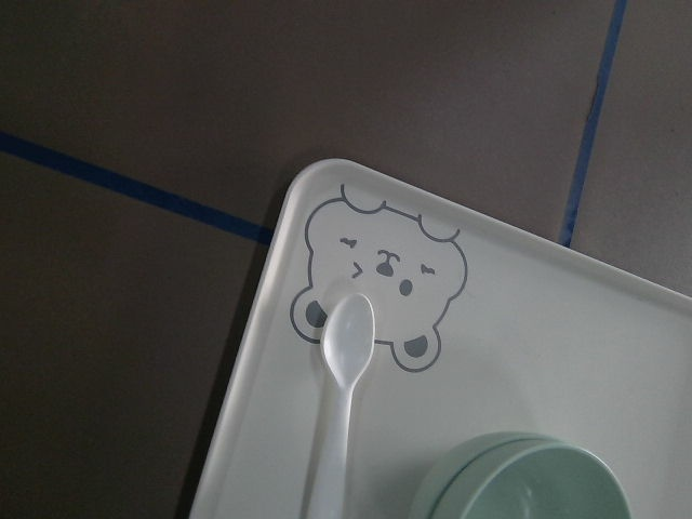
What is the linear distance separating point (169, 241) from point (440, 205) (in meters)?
0.171

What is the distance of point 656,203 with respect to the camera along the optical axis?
0.385 m

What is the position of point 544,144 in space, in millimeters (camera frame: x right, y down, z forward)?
(142, -85, 361)

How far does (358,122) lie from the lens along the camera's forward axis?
32.4cm

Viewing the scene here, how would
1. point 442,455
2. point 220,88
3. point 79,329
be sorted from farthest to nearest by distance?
point 442,455
point 220,88
point 79,329

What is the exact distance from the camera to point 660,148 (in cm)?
38.9

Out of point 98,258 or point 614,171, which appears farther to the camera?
point 614,171

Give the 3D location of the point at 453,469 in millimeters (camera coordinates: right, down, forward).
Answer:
(58, 113, 275)

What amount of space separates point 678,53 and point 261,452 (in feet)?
1.421

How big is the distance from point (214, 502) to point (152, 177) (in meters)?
0.188

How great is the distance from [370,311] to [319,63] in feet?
0.526

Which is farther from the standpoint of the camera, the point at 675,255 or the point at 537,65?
the point at 675,255

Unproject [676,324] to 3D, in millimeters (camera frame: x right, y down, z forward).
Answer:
(252, 48, 383)

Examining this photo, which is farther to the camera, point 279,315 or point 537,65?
point 537,65

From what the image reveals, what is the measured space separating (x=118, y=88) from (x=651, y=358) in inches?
16.00

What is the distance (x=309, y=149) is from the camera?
0.315 meters

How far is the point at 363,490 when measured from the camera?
31.1 cm

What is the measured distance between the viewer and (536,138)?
0.360m

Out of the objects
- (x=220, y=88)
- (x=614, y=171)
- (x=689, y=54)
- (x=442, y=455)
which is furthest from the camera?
(x=689, y=54)

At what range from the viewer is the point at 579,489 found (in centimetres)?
29.6

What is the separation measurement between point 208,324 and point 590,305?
0.873 feet

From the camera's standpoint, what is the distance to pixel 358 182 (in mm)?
319

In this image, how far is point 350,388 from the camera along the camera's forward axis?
0.302 m
